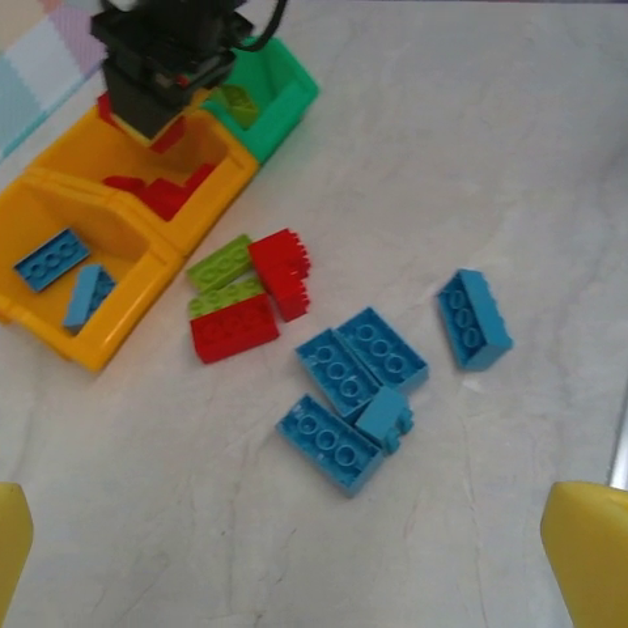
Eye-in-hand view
If the gripper heads right from where it is now, is it moving away from the blue brick located at 339,452? Format: JSON
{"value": false}
Left or right: which way does the lime-green studded brick located at 226,262 travel to reach the blue brick located at 339,452 in this shot? Format: JSON
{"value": "right"}
Which vertical direction in the frame gets the blue brick located at 339,452 over to the lime-green studded brick located at 226,262? Format: JSON
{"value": "up"}
Would the gripper's fingertips be short of the blue brick located at 339,452 after a 100 millimetres push forward? Format: JSON
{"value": true}
